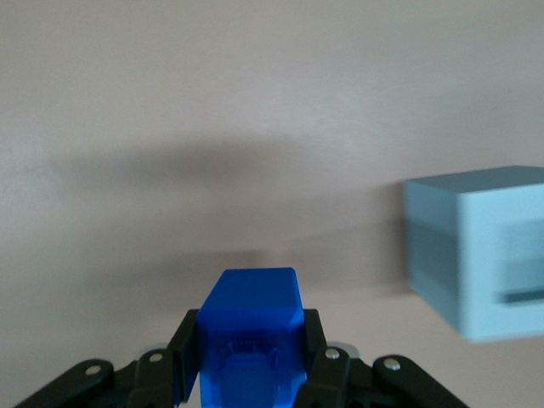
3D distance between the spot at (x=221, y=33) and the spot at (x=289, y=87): 63 mm
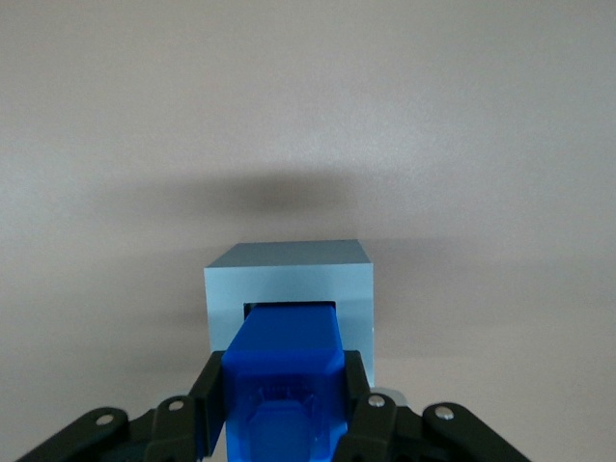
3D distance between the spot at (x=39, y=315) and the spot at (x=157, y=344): 96 mm
